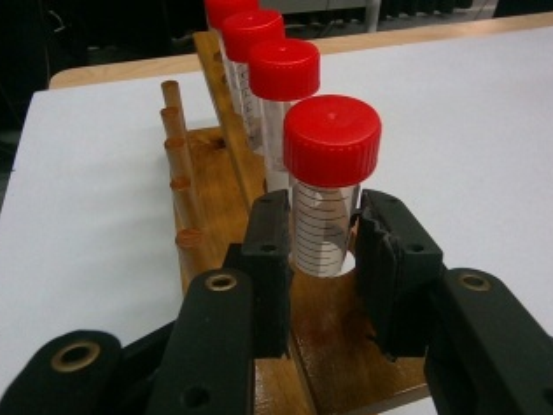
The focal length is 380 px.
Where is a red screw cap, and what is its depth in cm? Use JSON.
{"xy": [254, 27], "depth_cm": 12.0}
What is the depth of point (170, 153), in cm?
17.5
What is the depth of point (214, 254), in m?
0.203
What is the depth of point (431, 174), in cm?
27.9
